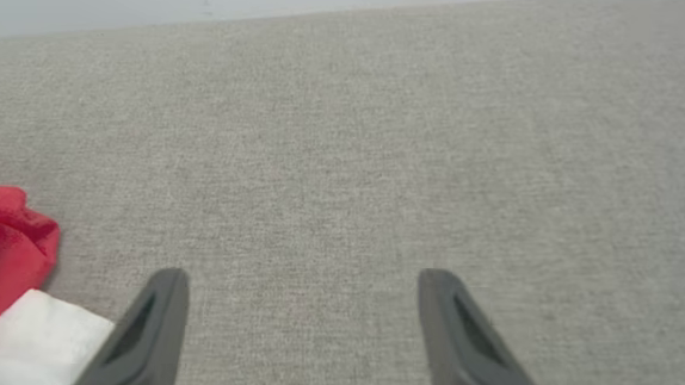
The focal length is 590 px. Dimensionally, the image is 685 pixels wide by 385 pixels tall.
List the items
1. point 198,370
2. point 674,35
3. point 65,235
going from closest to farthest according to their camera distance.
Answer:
point 198,370 → point 65,235 → point 674,35

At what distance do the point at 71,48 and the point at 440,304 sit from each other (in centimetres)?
34.3

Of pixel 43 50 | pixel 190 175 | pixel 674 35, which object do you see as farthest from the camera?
pixel 43 50

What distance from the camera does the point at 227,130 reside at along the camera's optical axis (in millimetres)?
267

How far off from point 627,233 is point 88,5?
49.4 centimetres

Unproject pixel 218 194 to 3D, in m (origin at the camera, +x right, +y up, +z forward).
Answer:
(-0.050, -0.001, 0.232)

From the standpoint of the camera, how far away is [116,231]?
0.716 ft

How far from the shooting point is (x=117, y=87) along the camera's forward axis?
0.307 meters

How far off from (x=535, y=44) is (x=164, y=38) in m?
0.217

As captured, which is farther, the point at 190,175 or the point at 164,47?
the point at 164,47

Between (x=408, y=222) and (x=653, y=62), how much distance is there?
6.74 inches

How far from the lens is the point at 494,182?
23.3cm

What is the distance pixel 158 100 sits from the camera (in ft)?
0.960

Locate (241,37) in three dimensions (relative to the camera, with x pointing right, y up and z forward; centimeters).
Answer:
(-6.1, 9.3, 35.6)

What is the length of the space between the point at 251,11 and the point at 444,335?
1.622 ft

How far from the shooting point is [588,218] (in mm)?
218

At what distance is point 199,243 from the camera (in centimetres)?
21.1

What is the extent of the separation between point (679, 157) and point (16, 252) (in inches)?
10.02

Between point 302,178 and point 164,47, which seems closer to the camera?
point 302,178

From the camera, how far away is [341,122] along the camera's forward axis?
0.269m

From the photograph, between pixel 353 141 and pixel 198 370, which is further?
pixel 353 141

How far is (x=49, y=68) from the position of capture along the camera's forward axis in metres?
0.335

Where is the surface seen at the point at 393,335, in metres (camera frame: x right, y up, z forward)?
(0.016, -0.045, 0.180)
